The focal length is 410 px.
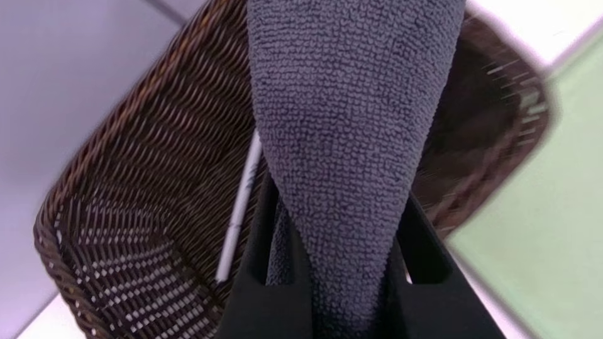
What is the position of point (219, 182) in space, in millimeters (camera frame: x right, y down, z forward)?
(-70, 11, 348)

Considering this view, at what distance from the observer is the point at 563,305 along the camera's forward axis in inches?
10.18

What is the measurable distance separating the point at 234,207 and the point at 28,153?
0.151 meters

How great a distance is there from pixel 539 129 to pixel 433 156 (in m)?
0.096

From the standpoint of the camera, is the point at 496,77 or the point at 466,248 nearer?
the point at 496,77

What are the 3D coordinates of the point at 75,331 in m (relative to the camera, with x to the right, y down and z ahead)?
(-0.228, 0.164, 0.403)

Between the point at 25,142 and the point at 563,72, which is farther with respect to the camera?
the point at 563,72

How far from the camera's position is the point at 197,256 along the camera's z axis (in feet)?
1.128

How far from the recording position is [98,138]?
26.7 centimetres

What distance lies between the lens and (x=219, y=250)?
33.9 centimetres

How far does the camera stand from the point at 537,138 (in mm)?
193

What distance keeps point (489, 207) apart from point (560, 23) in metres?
0.138

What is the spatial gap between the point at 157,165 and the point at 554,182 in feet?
0.930

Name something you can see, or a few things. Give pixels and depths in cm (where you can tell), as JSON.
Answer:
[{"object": "grey cloth", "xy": [348, 72]}, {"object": "white pen", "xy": [238, 209], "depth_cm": 33.8}]

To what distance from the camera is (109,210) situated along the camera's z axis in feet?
1.014

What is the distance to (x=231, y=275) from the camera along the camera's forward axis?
33.4 cm

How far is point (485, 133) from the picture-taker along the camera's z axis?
8.83 inches

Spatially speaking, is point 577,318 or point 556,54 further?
point 556,54
